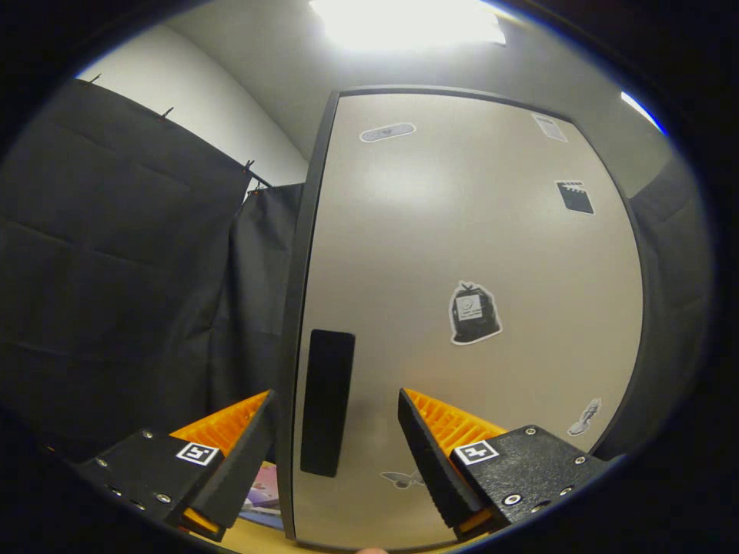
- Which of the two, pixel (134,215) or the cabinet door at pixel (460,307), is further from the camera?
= pixel (134,215)
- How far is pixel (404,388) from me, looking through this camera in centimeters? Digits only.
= 14.5
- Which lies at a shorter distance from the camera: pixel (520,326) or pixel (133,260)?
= pixel (520,326)
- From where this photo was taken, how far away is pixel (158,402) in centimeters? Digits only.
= 40.0
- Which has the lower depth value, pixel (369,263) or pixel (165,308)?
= pixel (369,263)
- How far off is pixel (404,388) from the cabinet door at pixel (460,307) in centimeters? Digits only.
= 7.5
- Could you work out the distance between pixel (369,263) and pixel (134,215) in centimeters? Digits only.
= 68.2
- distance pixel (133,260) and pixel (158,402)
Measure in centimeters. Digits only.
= 45.3
